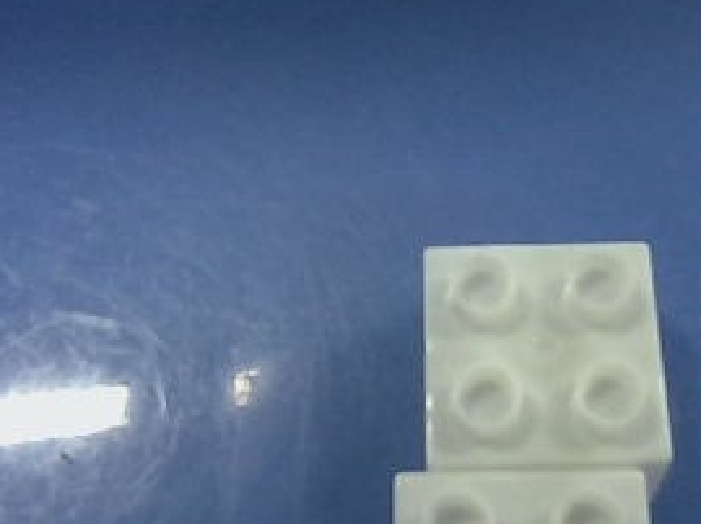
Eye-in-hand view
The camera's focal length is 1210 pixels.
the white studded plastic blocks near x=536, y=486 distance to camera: 6.0 in.
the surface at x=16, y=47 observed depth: 8.5 in.
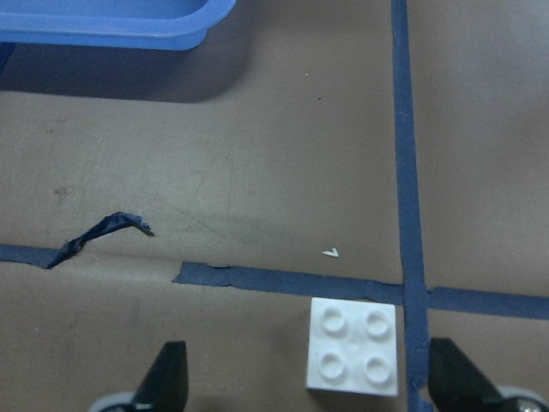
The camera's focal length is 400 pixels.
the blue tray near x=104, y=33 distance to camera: 8.0 in.
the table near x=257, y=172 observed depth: 8.0 in.
